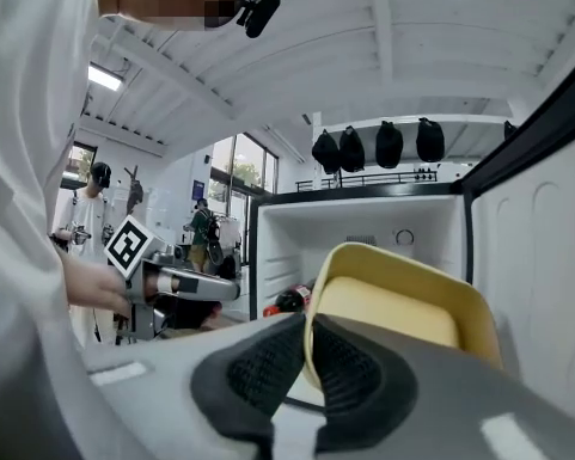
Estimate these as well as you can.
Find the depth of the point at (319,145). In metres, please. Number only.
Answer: 0.955
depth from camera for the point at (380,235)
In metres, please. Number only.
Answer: 0.450
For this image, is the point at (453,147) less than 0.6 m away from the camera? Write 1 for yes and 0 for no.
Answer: 0
